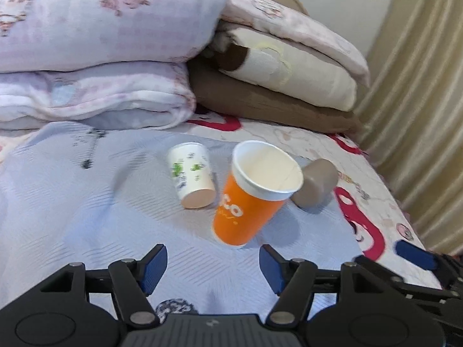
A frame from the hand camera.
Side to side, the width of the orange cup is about 6.8 centimeters.
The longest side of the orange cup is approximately 13.5 centimeters.
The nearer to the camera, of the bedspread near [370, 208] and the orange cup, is the orange cup.
